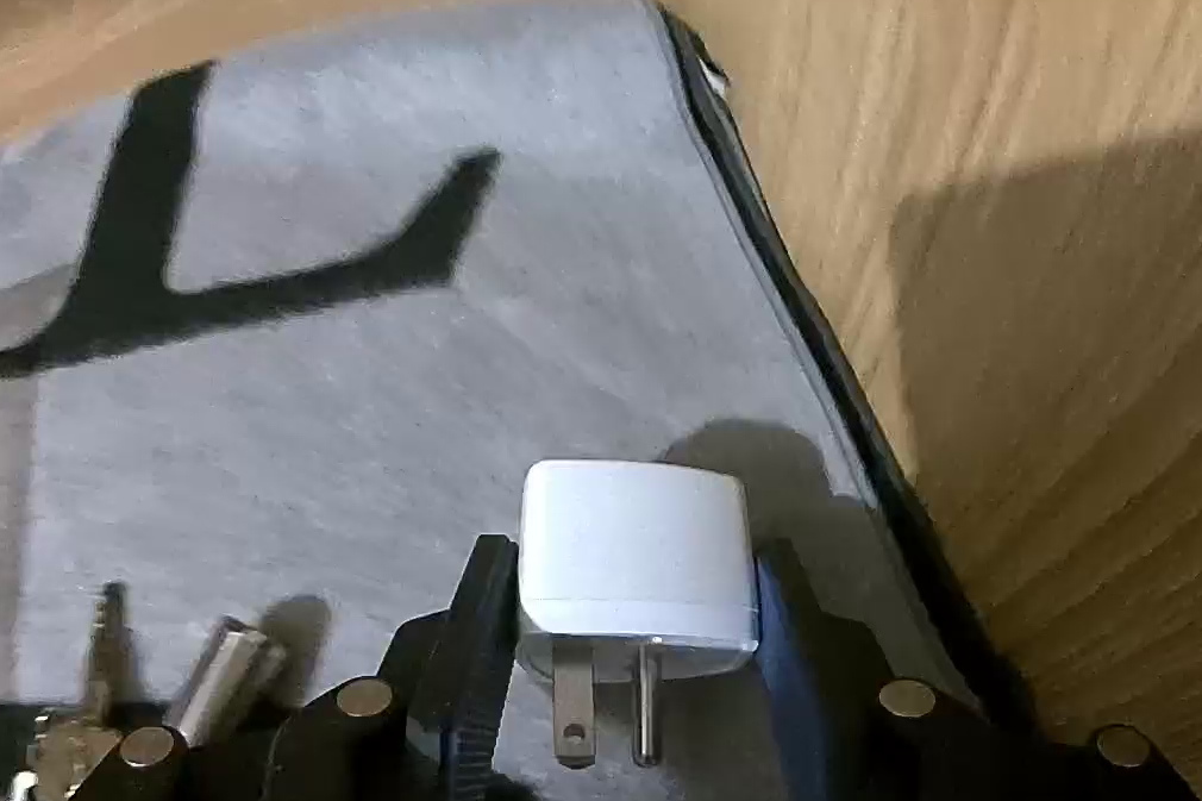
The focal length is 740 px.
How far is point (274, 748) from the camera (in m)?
0.07
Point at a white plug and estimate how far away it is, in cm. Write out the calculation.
Location: (637, 557)
Opposite edges: (521, 614), (757, 614)
Apparent size = 757 - 521 = 236 px
Actual size ≈ 3.4 cm
Distance = focal length × actual size / apparent size = 740 × 3.4 / 236 = 10.7 cm
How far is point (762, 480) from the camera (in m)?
0.15
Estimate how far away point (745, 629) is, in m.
0.10
